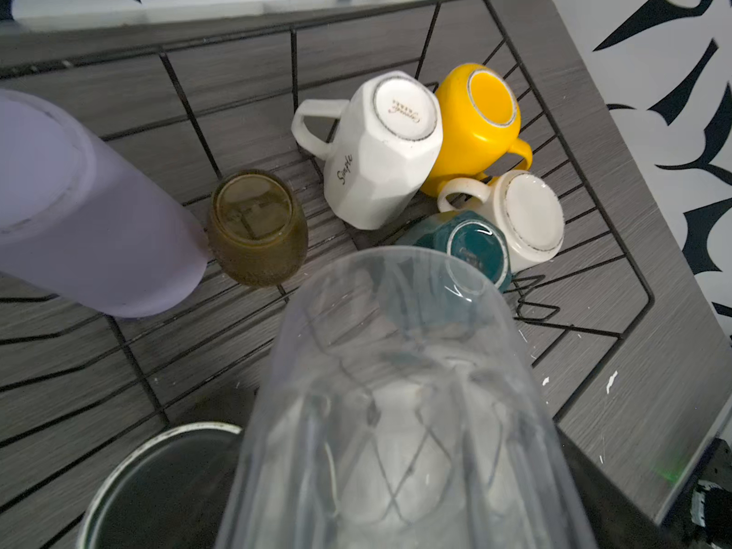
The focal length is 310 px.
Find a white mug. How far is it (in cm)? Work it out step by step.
Location: (518, 202)
Endpoints: (471, 179), (557, 251)
Apparent size = √((557 - 471)² + (251 - 179)²) = 112 px
Real size ≈ 9.7 cm
Distance = focal length · real size / apparent size = 310 · 9.7 / 112 = 26.8 cm
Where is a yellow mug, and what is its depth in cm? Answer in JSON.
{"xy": [478, 101], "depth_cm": 25.0}
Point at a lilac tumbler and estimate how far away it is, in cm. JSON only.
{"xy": [54, 212], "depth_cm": 11.7}
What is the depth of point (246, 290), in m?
0.271
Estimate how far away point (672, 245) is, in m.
0.523
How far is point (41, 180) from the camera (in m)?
0.117
